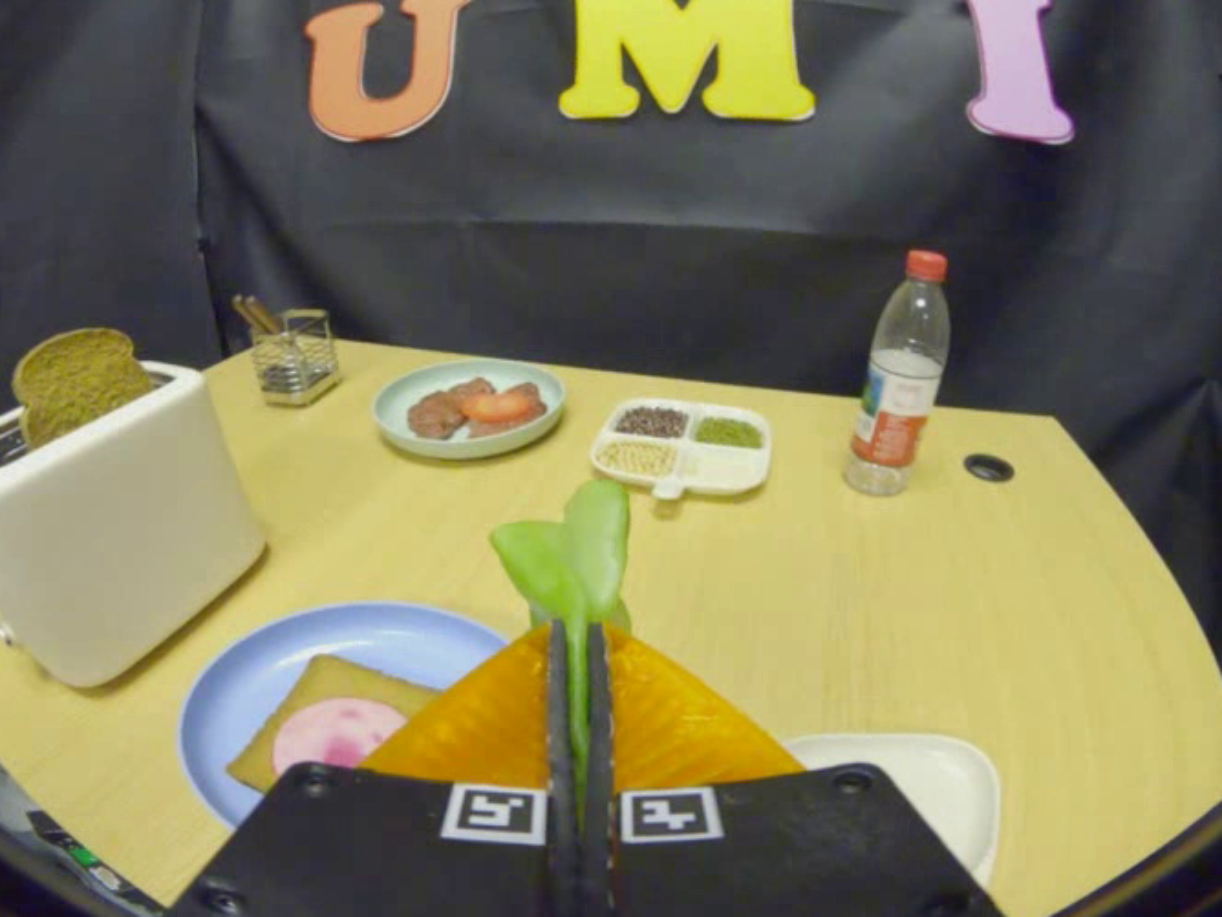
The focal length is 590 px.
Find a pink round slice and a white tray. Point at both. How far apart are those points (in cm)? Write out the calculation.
Pink round slice: pixel (339, 725), depth ≈ 22.1 cm
White tray: pixel (721, 469), depth ≈ 51.4 cm
Gap in the image plane ≈ 26.0 cm
Depth gap = 51.4 - 22.1 = 29.3 cm
Total distance = √(gap in the image plane² + depth gap²) = √(26.0² + 29.3²) = 39.2 cm
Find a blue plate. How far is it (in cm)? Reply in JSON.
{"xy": [412, 643], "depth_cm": 29.6}
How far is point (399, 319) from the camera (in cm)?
95.6
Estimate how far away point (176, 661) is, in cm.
25.9
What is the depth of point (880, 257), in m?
0.728
